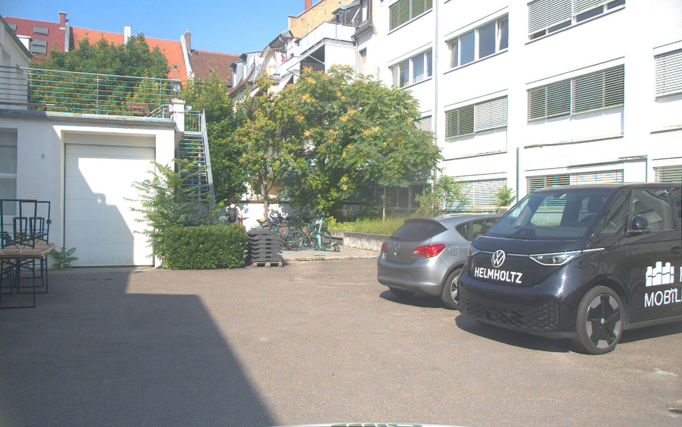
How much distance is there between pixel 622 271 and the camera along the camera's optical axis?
641cm

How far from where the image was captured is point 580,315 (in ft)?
20.2

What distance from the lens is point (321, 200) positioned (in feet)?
85.5

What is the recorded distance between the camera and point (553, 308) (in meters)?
6.28

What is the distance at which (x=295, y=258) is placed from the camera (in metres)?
17.8

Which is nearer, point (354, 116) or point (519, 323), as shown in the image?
point (519, 323)

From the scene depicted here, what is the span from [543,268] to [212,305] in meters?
5.20

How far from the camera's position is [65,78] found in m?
40.2

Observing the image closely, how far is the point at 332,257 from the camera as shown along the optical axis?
18.1 metres

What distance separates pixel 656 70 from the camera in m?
16.7

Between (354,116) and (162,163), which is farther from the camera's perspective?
(354,116)

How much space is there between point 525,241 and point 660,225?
2.00m

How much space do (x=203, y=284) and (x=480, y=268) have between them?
6.78 metres

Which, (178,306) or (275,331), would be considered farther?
(178,306)

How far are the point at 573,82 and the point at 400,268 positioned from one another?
13.2m

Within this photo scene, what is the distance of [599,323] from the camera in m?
6.42

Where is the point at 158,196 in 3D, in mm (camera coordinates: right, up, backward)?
(-5380, 374, -16382)

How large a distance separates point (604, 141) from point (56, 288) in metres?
15.9

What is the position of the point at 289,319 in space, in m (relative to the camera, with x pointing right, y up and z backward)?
(-0.80, -1.46, -8.06)

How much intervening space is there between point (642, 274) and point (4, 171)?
1587 centimetres

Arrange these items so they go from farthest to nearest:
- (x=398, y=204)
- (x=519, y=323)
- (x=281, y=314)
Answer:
(x=398, y=204) → (x=281, y=314) → (x=519, y=323)

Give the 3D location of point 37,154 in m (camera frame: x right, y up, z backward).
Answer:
(-8.30, 1.41, -15.41)

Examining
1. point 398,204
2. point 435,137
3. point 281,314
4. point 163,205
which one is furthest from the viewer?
point 398,204
